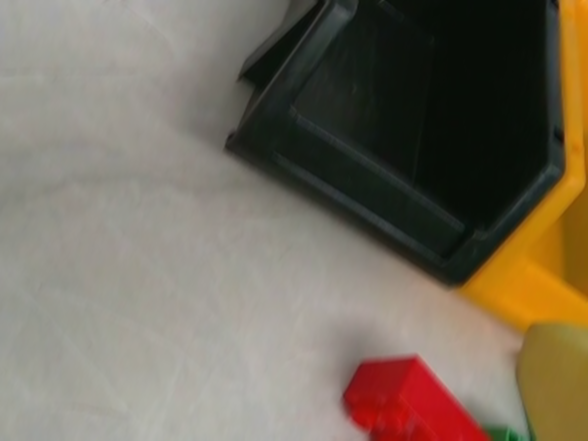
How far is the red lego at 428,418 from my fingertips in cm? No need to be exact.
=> 15
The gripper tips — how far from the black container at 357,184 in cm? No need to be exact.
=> 14
